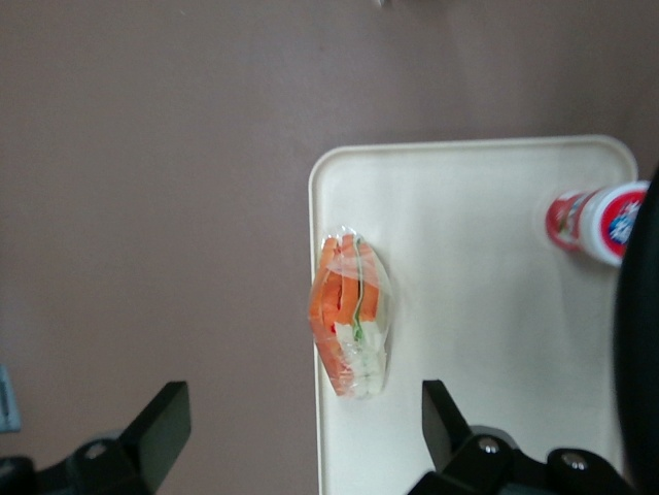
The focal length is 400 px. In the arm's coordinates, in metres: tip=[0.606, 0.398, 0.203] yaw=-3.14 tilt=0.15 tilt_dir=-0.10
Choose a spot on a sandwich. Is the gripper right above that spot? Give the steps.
Sandwich: at (352, 321)
Spot straight below the gripper: (349, 301)
Offset right in the image ≈ 0.002 m
Offset up in the image ≈ -0.014 m
Image right, in the arm's axes = (cos(yaw), sin(yaw)) = (cos(-3.14), sin(-3.14)) = (-1.000, -0.002)
Image up, in the arm's axes = (-sin(yaw), cos(yaw)) = (0.002, -1.000)
Move = offset right × image right + offset up × image up = 0.002 × (-1.000, -0.002) + (-0.014) × (0.002, -1.000) = (-0.002, 0.014) m
Goal = tip + move = (0.606, 0.398) + (-0.002, 0.014) = (0.604, 0.412) m
Length of the move = √((-0.002)² + 0.014²) = 0.014 m
Lined up (within 0.02 m)? 0.014 < 0.02, so yes
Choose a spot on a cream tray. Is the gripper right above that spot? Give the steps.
Cream tray: at (485, 268)
Spot straight below the gripper: (349, 301)
Offset right in the image ≈ 0.110 m
Offset up in the image ≈ 0.011 m
Image right, in the arm's axes = (cos(yaw), sin(yaw)) = (cos(-3.14), sin(-3.14)) = (-1.000, -0.002)
Image up, in the arm's axes = (-sin(yaw), cos(yaw)) = (0.002, -1.000)
Move = offset right × image right + offset up × image up = 0.110 × (-1.000, -0.002) + 0.011 × (0.002, -1.000) = (-0.110, -0.011) m
Goal = tip + move = (0.606, 0.398) + (-0.110, -0.011) = (0.496, 0.387) m
Length of the move = √((-0.110)² + (-0.011)²) = 0.111 m
Lined up (within 0.02 m)? 0.111 ≥ 0.02, so no
